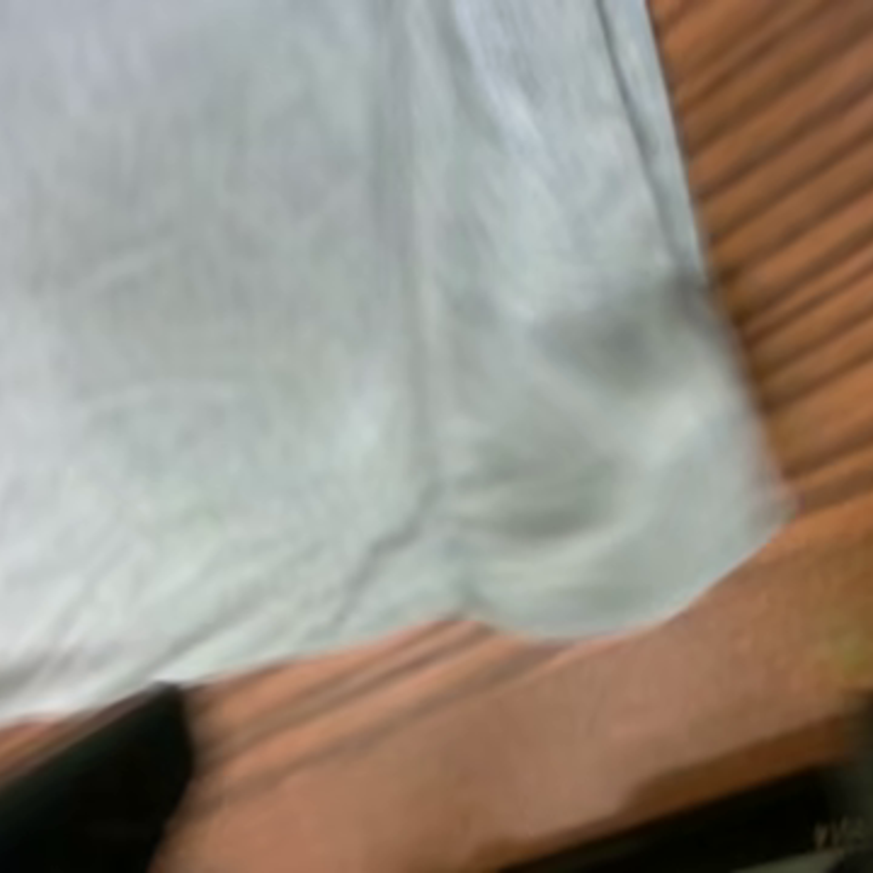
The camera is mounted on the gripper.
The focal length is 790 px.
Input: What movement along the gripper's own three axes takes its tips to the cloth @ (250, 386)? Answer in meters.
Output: left by 0.062; up by 0.008; forward by 0.093
